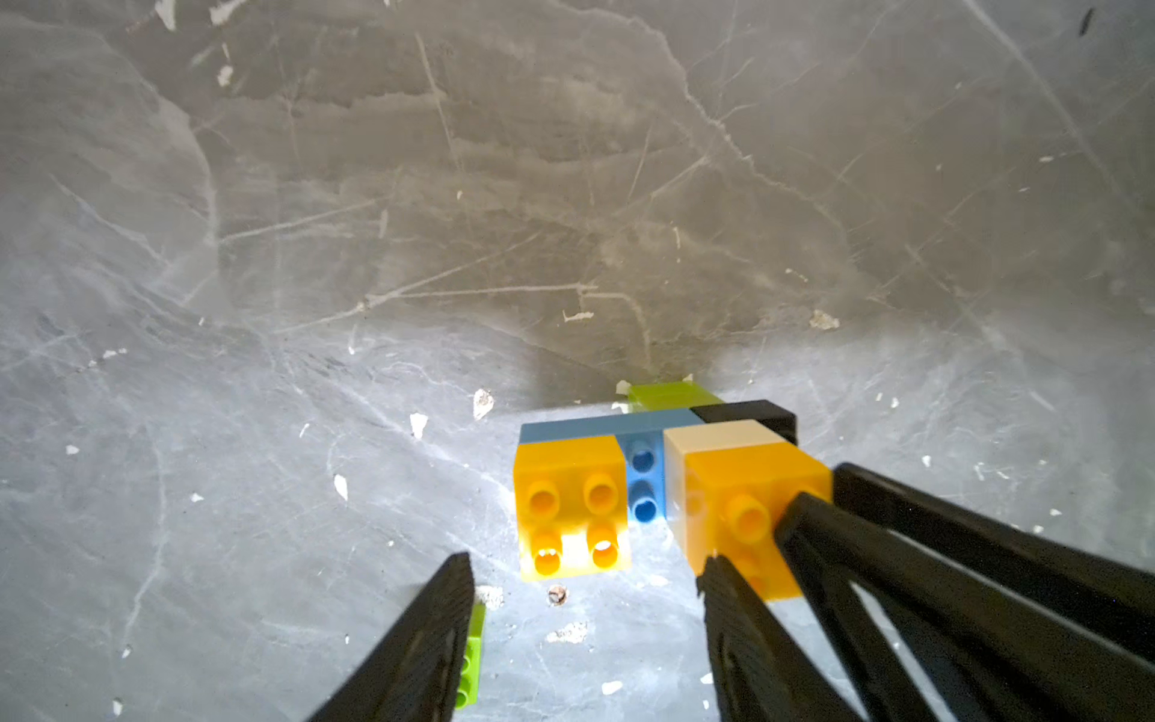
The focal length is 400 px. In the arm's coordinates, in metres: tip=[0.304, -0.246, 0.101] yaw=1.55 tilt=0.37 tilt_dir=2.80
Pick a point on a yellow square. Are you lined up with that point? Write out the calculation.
Yellow square: at (572, 506)
Spot straight below the gripper: (573, 533)
Gap right in the image ~ 0.000 m
Gap up in the image ~ 0.007 m
Image right, in the arm's axes = (cos(yaw), sin(yaw)) = (cos(1.55), sin(1.55)) = (0.021, 1.000)
Image up, in the arm's axes = (-sin(yaw), cos(yaw)) = (-1.000, 0.021)
Move = gap right * image right + gap up * image up = 0.000 * (0.021, 1.000) + 0.007 * (-1.000, 0.021) = (-0.007, 0.000) m
Goal = tip + move = (0.304, -0.246) + (-0.007, 0.000) = (0.297, -0.246) m
Length of the move = sqrt((-0.007)**2 + 0.000**2) = 0.007 m
Lined up (within 0.02 m)? 0.007 < 0.02, so yes
